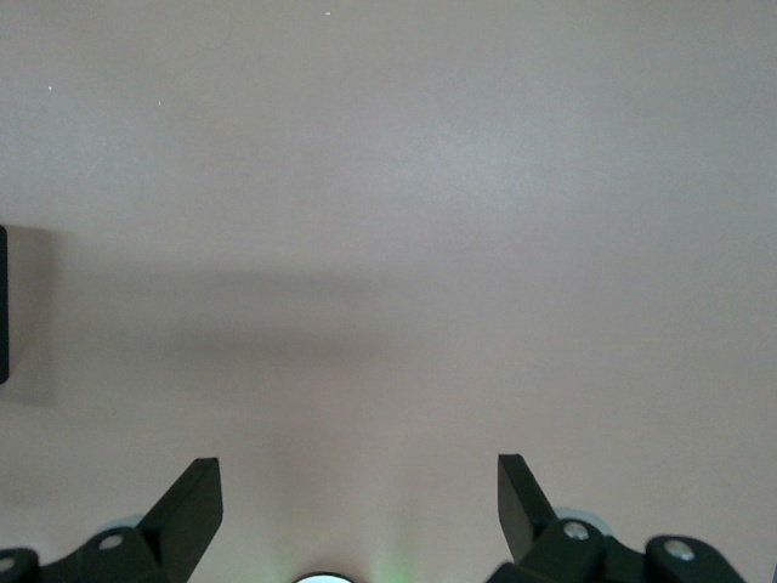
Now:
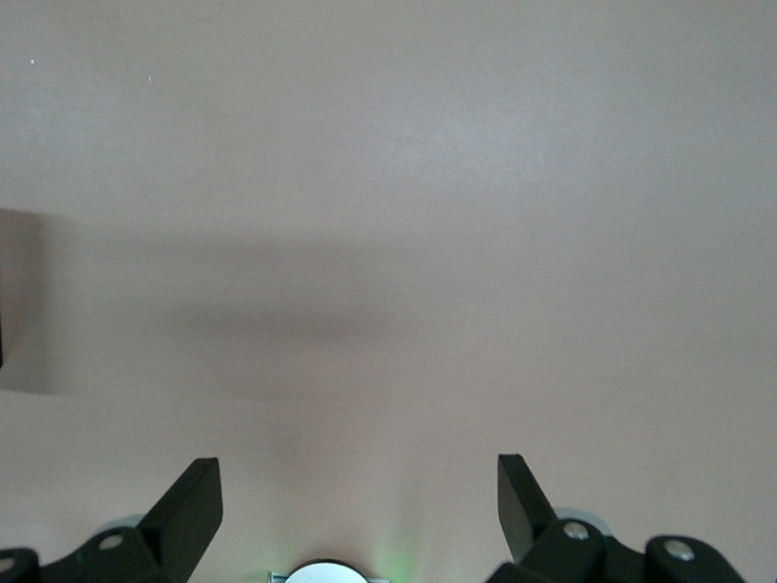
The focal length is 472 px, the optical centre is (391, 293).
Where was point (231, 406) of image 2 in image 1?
[231, 417]
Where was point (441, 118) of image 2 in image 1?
[434, 139]
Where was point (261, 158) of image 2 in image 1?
[264, 177]
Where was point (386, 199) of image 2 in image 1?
[382, 216]
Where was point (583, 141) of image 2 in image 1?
[568, 160]
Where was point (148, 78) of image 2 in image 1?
[158, 102]
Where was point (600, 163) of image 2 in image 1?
[584, 181]
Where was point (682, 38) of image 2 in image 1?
[657, 66]
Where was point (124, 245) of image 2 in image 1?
[130, 260]
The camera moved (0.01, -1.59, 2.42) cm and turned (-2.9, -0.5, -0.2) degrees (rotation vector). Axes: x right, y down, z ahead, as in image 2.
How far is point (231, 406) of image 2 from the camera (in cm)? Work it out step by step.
Match in image 1: (231, 417)
Lens distortion: small
With the camera's turn undone = (231, 417) rotated by (2.9, 0.5, 0.2) degrees = (237, 391)
Parallax in y = 391 - 406 = -15 px
Pixels from centre = 391 - 293 = 98 px
Depth = (focal length · move down - pixels from centre · move ahead) / parallax = (472 · (-1.59) - 98 · 2.42) / (-15) = (-750.48 - 237.16) / (-15) = -987.64 / (-15) = 65.8 cm
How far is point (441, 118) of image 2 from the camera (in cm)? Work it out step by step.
Match in image 1: (434, 139)
Lens distortion: small
With the camera's turn undone = (434, 139) rotated by (2.9, 0.5, 0.2) degrees = (440, 112)
Parallax in y = 112 - 118 = -6 px, too small to triangulate
Depth by eye ≈ 56.0 cm
